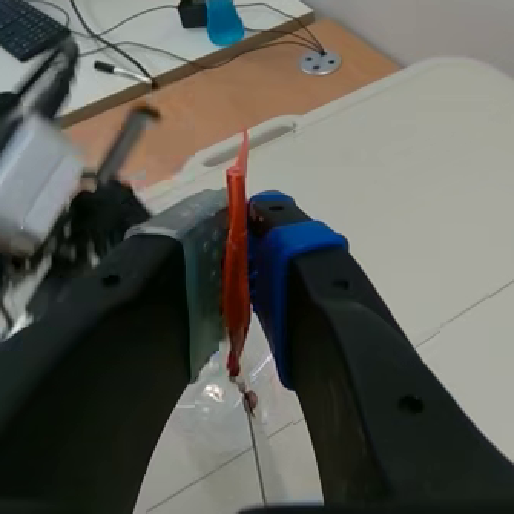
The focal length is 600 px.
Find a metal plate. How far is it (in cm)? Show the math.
Location: (318, 65)
Edge pixels: (299, 63), (341, 63)
Size in the image = 341 − 299 = 42 px
Physical size ≈ 7.4 cm
Distance from the camera = focal length × physical size / size in the image = 600 × 7.4 / 42 = 105.7 cm
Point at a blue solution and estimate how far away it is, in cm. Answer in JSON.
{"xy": [226, 28], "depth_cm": 111.4}
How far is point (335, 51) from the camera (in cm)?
108.8
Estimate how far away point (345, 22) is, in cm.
112.2
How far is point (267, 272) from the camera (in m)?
0.11
